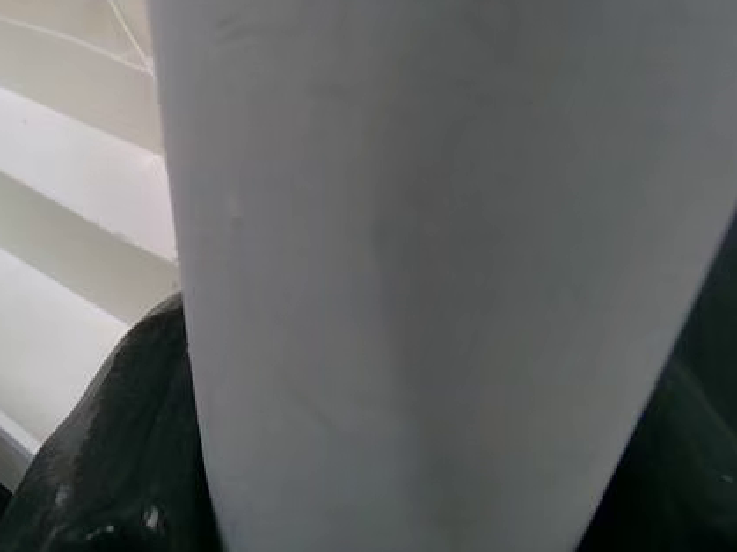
Input: Distance from the surface at (18, 122) to the surface at (95, 389) in mm?
Output: 205
Input: How far from the camera would you say the surface at (203, 521) is in mm?
Output: 61
Input: Quick one: depth of the surface at (95, 389) in mm?
Output: 64
Input: At what distance from the camera does the surface at (18, 122) appear in mm?
Output: 233
Input: How far does the camera sit from the surface at (676, 484) in mm?
Output: 59
Input: So how far is the surface at (676, 484) from the surface at (697, 403) in mm?
Output: 9
Input: Tell me how far into the scene the surface at (204, 435) sits, measured from the camera. Give it in mm.
Output: 60
Input: Between the surface at (203, 521) and the surface at (204, 435), what's the distance in mm?
Output: 7
